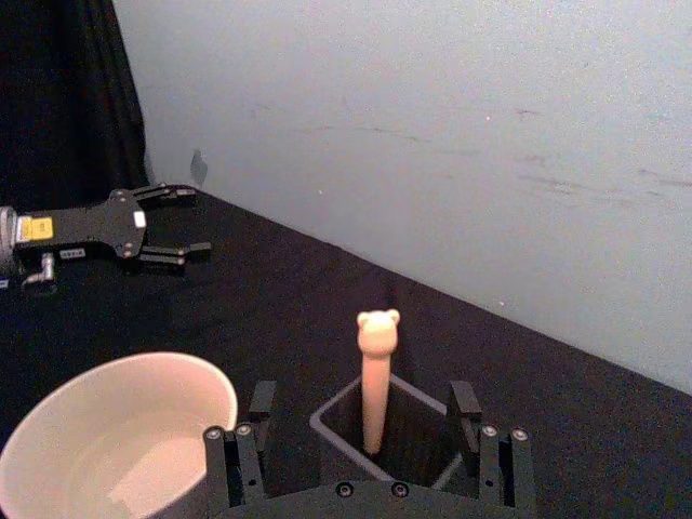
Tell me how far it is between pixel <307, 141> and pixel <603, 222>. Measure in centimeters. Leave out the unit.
38.9
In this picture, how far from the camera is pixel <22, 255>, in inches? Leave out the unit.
13.4
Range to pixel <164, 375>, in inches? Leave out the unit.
12.4
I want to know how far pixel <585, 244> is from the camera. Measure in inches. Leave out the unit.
15.8
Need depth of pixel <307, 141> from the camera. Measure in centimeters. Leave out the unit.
60.8
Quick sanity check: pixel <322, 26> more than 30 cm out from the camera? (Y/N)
Y
